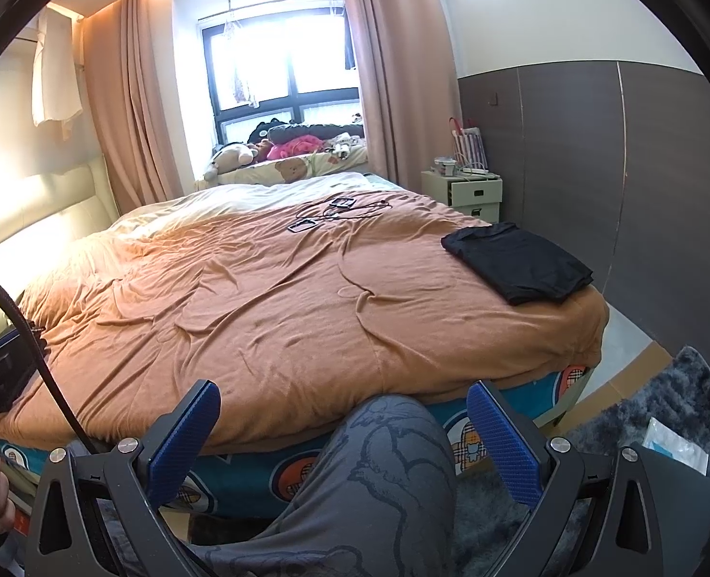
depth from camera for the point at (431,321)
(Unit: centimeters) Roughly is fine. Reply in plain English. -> The point at (431,321) lies at roughly 43 cm from the camera.
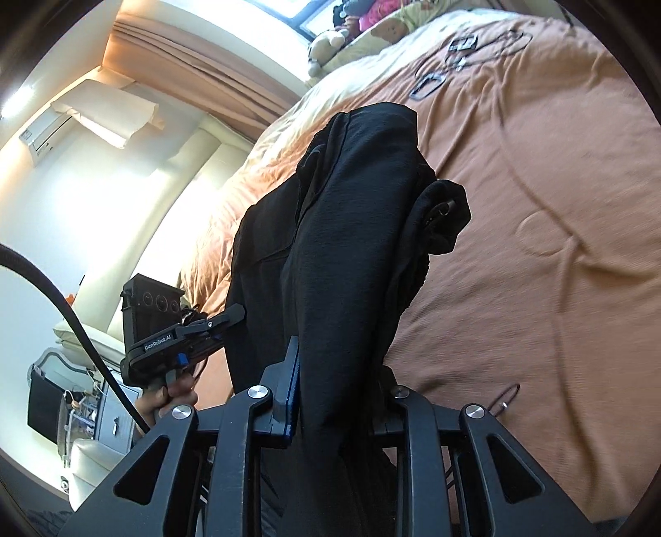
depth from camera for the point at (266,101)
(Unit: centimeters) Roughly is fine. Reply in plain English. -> The point at (266,101) lies at roughly 132 cm from the camera.
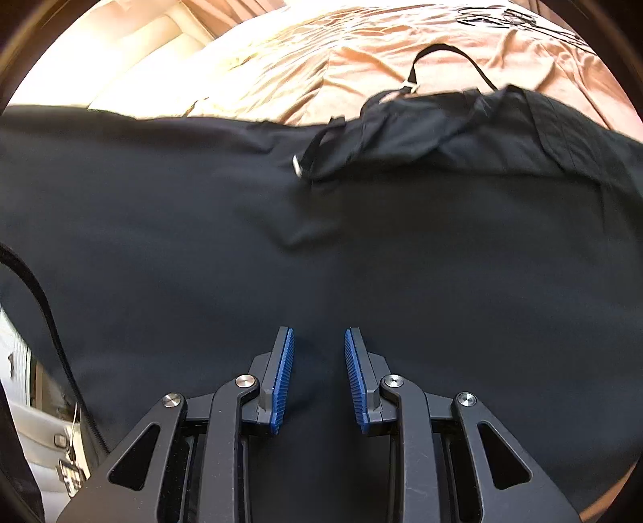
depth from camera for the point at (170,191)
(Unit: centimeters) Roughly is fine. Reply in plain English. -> The point at (170,191) lies at roughly 17 cm from the camera.
